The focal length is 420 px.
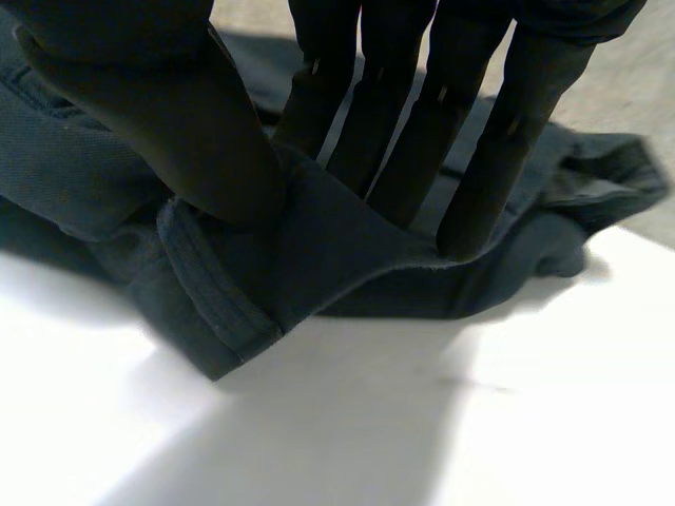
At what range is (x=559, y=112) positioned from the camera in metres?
0.555

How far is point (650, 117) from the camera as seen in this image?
1.665 feet

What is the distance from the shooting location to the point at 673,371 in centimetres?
23.1

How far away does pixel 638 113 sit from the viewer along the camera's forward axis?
513mm

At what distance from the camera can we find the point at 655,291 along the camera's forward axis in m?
0.329

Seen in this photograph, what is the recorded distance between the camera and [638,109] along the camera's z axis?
51.2 cm

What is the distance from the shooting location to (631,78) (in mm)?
508

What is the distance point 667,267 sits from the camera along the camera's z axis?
1.392 feet
